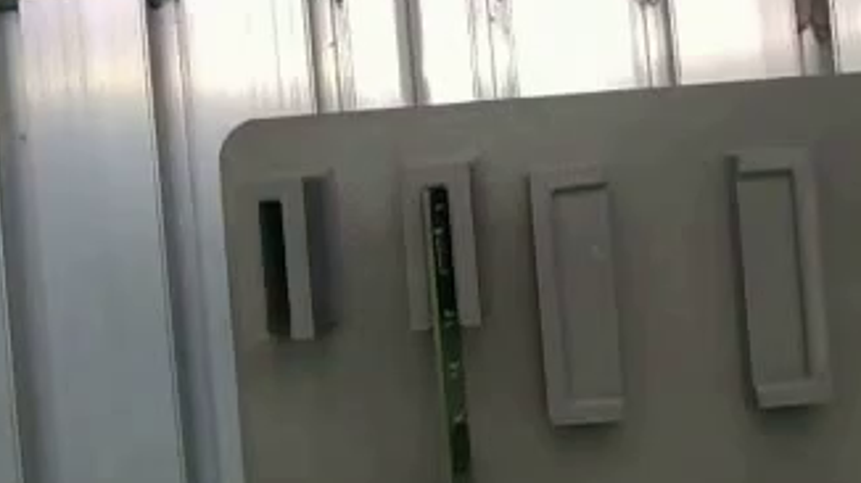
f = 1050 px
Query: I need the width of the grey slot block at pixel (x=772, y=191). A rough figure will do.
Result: 2 cm
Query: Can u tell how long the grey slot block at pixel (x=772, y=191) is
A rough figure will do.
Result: 6 cm
